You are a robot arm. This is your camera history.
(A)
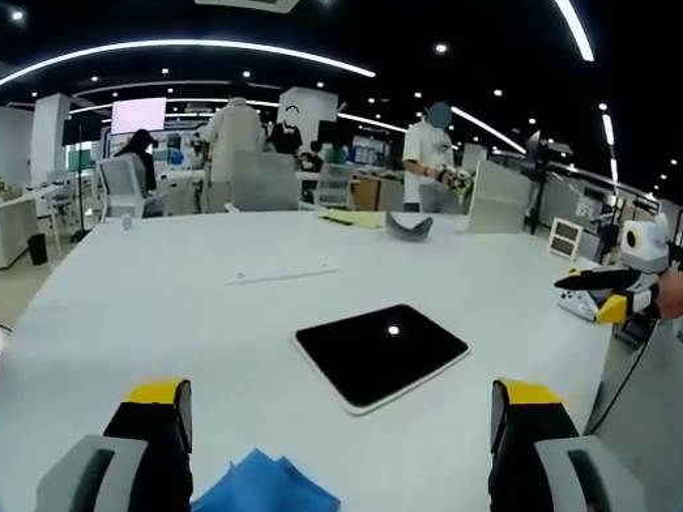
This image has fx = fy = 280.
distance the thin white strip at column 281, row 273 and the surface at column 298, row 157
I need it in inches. 160.8
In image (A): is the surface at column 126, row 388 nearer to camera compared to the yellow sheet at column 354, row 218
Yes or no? yes
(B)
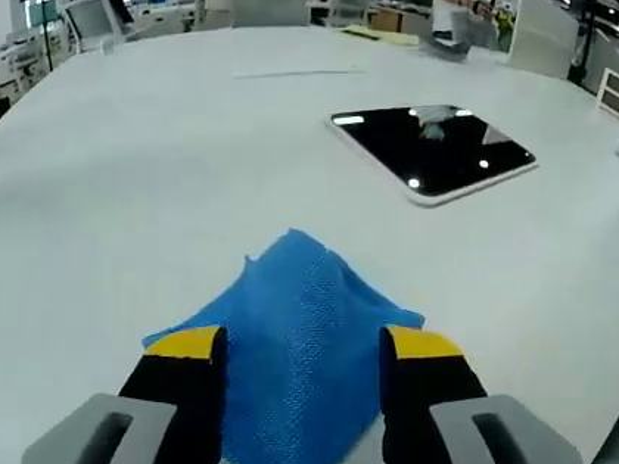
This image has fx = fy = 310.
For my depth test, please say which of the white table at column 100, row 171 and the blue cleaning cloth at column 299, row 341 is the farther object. white table
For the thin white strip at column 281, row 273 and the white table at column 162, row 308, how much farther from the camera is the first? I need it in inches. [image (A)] 7.6
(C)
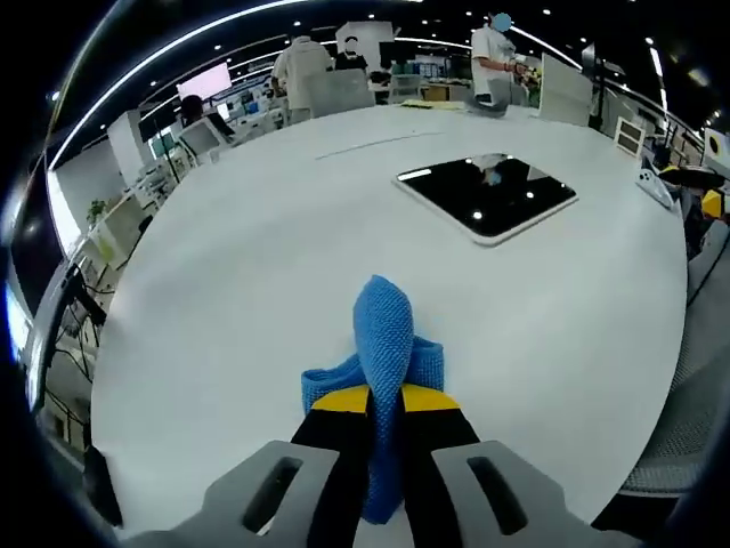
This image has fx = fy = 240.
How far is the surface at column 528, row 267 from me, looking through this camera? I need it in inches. 6.8
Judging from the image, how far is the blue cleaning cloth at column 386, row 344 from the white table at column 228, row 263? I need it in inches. 8.0
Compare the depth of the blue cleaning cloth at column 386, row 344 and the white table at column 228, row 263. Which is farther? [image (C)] white table
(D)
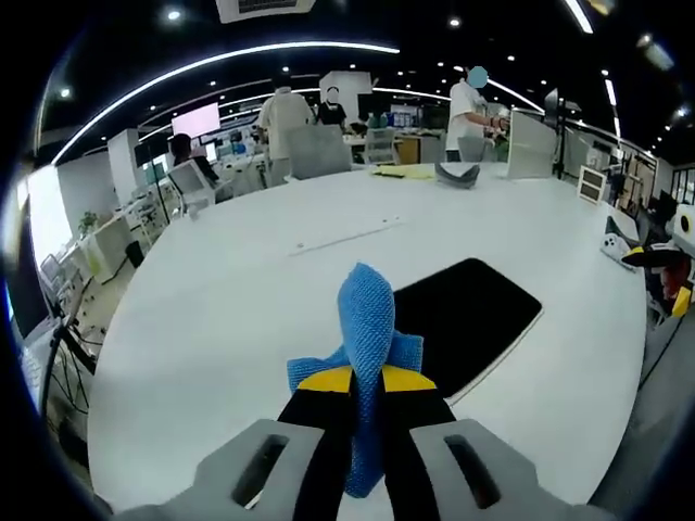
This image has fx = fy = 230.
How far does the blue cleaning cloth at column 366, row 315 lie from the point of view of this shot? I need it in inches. 4.5
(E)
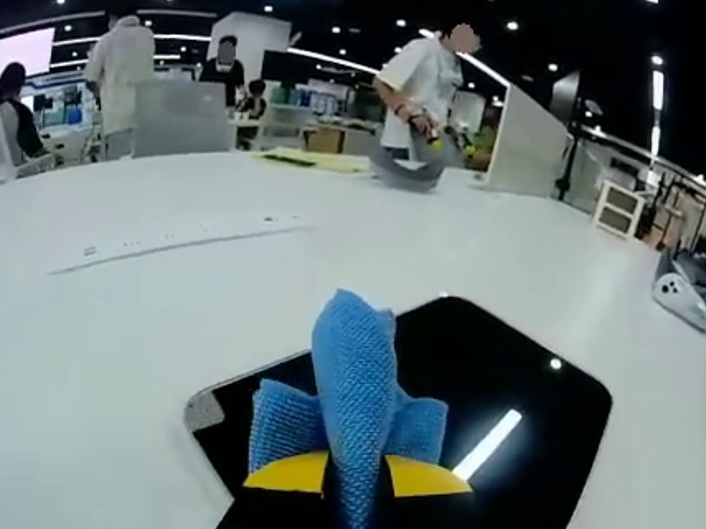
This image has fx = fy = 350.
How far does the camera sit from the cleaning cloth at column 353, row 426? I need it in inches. 3.9
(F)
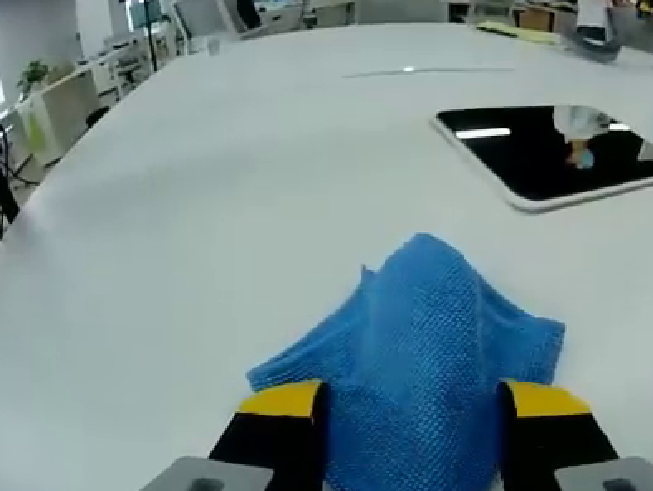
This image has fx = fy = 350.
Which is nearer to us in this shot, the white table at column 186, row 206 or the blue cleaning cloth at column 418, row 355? blue cleaning cloth
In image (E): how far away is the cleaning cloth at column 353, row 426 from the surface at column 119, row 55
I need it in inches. 83.9
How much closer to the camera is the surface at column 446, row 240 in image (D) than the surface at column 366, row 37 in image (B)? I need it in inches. 16.3
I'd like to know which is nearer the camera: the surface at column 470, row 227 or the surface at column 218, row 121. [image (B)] surface at column 470, row 227
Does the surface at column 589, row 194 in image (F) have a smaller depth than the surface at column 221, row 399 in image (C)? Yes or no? no
